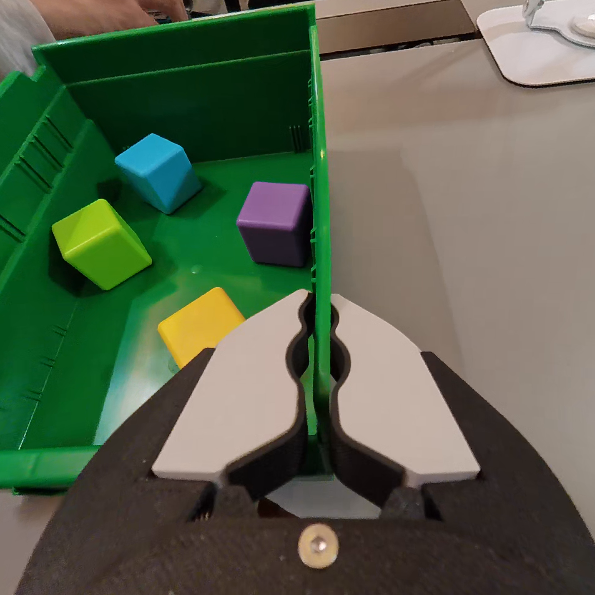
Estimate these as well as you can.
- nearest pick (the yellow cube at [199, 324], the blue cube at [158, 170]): the yellow cube
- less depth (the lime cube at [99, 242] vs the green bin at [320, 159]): the green bin
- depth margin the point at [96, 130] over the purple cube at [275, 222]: 9.6 cm
